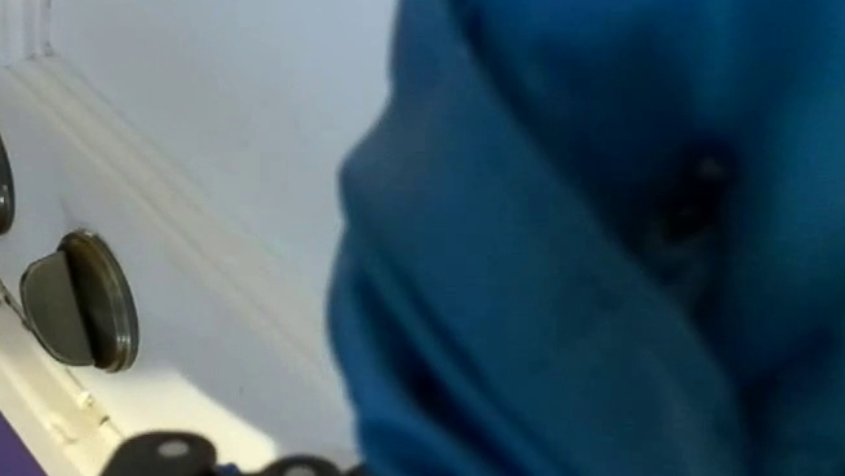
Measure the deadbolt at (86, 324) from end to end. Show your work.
Real span: about 5.5 cm
Opposite edges: (56, 252), (105, 370)
Apparent span = sqrt((105 - 56)^2 + (370 - 252)^2) = 128 px
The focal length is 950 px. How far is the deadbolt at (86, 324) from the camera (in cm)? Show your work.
Distance from the camera = focal length * real span / apparent span = 950 * 5.5 / 128 = 40.8 cm
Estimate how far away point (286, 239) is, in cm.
32.5
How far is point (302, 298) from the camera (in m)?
0.321
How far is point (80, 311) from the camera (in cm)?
40.6
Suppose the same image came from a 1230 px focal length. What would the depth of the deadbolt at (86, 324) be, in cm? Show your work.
Distance from the camera = focal length * real span / apparent span = 1230 * 5.5 / 128 = 52.9 cm
